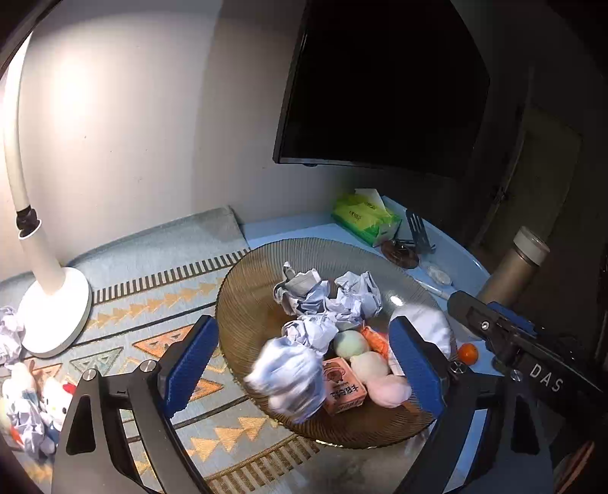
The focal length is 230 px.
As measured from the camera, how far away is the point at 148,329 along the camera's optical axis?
0.746 feet

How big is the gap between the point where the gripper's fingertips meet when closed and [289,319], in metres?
0.151

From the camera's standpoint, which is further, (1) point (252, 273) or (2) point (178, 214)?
(2) point (178, 214)

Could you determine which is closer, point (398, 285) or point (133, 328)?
point (133, 328)

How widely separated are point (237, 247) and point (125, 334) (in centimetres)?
23.2

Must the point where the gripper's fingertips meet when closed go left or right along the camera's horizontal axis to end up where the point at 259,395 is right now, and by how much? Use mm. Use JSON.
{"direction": "left", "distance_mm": 30}

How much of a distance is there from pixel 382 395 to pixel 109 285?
373 millimetres

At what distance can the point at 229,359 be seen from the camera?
162 mm

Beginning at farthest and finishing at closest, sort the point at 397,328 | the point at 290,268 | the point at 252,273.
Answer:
the point at 290,268 > the point at 252,273 > the point at 397,328

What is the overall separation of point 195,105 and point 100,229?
0.241 meters

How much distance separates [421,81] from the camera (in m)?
0.328

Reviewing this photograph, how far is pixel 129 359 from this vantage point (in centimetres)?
18.9

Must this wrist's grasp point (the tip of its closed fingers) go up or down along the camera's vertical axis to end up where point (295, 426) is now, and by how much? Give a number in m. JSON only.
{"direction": "down", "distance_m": 0.091}

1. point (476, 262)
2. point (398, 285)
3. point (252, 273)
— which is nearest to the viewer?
point (252, 273)

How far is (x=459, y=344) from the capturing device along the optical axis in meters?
0.302

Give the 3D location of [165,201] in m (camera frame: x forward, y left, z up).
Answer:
(0.324, 0.218, 0.084)

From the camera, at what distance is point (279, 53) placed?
0.891ft

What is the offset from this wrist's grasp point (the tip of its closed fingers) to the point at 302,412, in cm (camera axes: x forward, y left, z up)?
(1.1, -0.1, -8.0)

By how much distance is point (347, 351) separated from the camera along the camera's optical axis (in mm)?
234

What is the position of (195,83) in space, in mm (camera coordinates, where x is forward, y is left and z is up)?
(241, 149, 242)

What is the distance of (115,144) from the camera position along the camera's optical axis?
220mm

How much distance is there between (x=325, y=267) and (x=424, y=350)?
24.7 cm

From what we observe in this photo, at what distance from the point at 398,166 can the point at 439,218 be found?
31.17 inches

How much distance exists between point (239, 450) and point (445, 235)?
1.697 ft

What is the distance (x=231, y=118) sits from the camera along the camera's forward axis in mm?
309

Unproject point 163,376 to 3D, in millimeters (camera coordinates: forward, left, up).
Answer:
(63, 48, -42)

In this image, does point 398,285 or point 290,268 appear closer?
point 290,268
